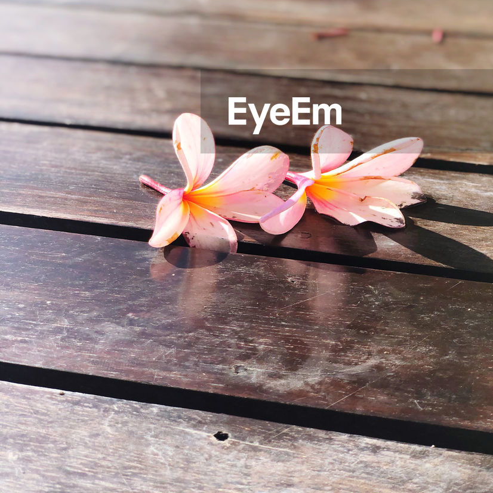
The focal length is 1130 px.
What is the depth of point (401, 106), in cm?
56.9
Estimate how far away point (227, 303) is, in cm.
43.4
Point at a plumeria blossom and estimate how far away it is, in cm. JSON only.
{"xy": [351, 182], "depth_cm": 46.6}
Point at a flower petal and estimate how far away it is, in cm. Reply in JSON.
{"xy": [382, 160], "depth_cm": 46.3}
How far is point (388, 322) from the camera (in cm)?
42.9
